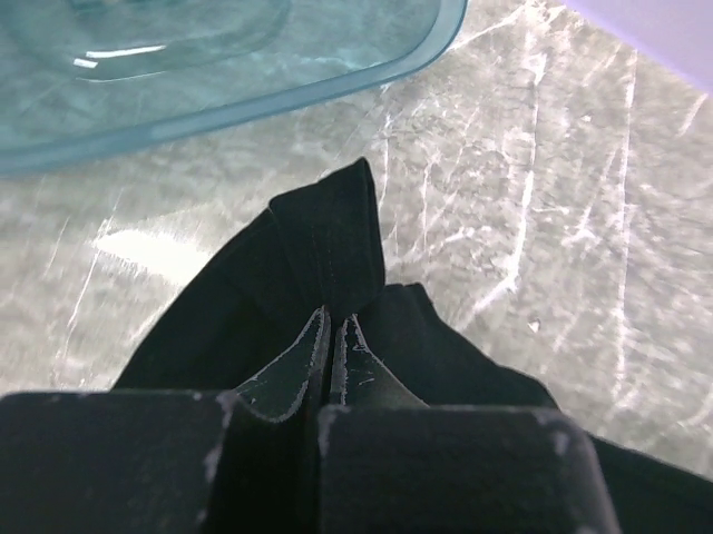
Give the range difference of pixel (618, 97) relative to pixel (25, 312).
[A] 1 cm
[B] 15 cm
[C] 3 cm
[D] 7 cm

B

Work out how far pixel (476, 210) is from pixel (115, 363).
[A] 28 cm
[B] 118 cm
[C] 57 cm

A

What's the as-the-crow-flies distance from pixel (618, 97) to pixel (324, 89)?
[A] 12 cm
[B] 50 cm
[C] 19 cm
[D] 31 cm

D

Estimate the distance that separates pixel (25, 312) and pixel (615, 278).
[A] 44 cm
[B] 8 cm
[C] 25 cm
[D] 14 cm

A

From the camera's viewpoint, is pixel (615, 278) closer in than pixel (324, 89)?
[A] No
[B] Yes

A

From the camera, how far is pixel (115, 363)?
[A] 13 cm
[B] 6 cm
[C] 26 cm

C

